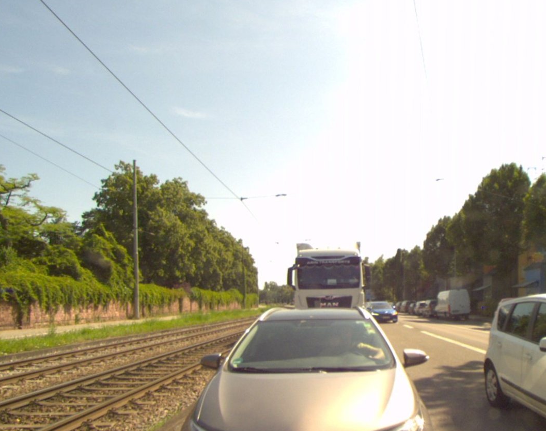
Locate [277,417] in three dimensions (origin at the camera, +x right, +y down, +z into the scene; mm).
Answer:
(34, 1334, 2947)

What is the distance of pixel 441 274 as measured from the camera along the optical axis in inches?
2391

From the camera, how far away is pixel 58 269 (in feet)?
91.6

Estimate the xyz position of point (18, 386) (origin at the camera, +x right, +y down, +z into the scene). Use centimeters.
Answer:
(-491, 340, 948)

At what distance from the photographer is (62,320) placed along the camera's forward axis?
85.7ft

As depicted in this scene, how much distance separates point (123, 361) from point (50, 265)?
1648 cm

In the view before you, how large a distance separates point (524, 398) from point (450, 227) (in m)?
49.6

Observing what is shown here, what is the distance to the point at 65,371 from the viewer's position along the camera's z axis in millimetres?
11130

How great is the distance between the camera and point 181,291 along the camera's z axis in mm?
48774

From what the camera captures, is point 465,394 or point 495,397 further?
point 465,394

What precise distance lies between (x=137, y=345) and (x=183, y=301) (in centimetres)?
3063

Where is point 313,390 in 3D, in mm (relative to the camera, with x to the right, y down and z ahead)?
(323, 1362, 3475)

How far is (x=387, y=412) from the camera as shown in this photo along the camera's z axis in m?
2.98

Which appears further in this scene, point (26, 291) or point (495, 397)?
point (26, 291)

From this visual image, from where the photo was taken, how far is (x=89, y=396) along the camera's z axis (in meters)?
8.64

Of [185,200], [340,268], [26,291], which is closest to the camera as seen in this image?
[340,268]

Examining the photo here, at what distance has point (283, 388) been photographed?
3.54 meters

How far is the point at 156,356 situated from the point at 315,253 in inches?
257

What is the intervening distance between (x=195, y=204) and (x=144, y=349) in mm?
50983

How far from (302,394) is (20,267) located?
25588mm

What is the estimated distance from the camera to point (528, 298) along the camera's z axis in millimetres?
34682

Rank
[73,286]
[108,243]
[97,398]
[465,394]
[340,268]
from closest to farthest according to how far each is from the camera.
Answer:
1. [465,394]
2. [97,398]
3. [340,268]
4. [73,286]
5. [108,243]

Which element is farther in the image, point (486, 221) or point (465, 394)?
point (486, 221)
